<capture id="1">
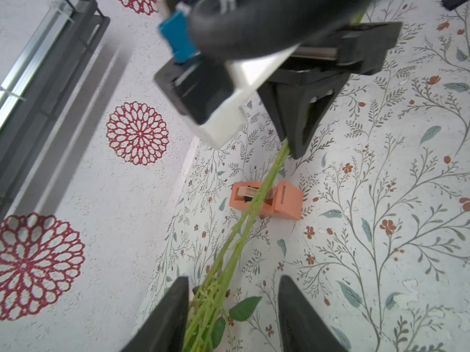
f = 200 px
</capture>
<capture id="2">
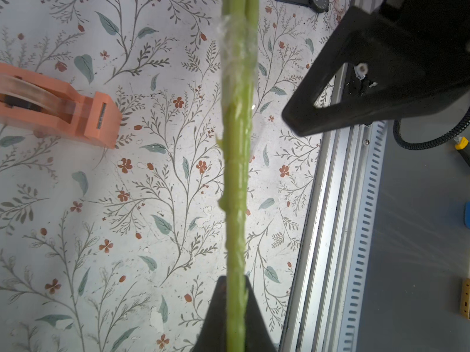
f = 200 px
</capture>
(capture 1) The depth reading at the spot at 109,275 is 52.0cm.
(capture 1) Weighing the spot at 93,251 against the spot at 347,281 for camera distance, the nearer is the spot at 347,281.
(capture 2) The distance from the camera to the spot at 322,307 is 32.1cm.
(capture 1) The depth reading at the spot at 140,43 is 56.0cm.
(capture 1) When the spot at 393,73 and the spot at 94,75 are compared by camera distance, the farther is the spot at 94,75.
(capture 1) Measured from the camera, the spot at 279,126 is 17.3cm away.
